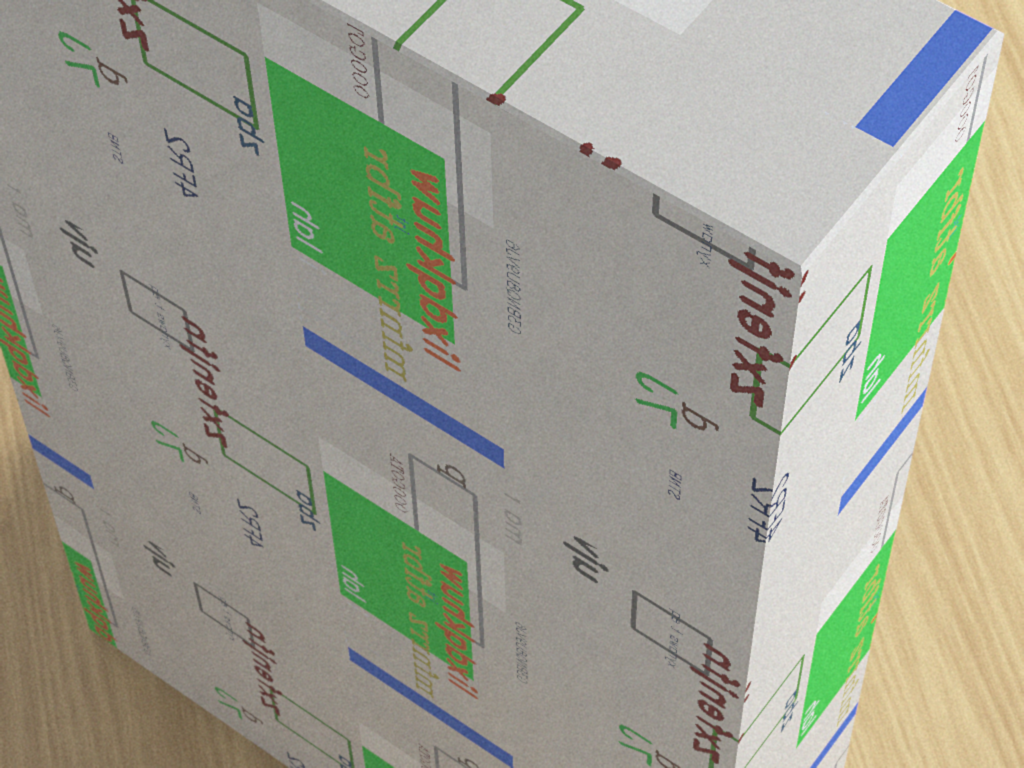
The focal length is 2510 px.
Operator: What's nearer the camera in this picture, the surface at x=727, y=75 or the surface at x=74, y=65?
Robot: The surface at x=727, y=75.
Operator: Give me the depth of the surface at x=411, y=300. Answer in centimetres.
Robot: Approx. 41.4cm.
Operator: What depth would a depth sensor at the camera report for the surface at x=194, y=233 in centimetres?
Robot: Approx. 44.8cm.
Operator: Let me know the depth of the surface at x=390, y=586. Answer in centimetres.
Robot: Approx. 50.7cm.
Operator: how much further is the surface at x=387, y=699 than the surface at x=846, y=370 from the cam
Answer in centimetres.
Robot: Approx. 16.8cm.
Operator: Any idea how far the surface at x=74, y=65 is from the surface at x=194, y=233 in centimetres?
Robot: Approx. 3.7cm.
